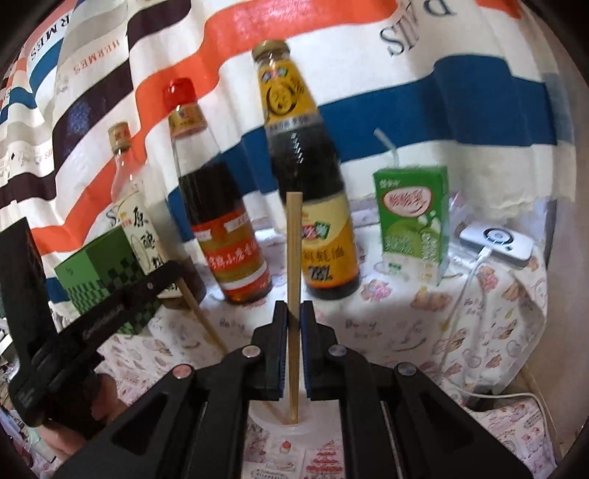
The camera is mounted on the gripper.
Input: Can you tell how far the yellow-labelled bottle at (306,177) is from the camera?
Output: About 16.6 cm.
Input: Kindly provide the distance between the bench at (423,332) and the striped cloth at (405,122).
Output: About 21.3 cm.
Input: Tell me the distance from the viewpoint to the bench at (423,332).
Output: About 19.6 cm.
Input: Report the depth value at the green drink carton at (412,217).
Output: About 17.7 cm.
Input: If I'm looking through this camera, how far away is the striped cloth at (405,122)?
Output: About 17.4 cm.
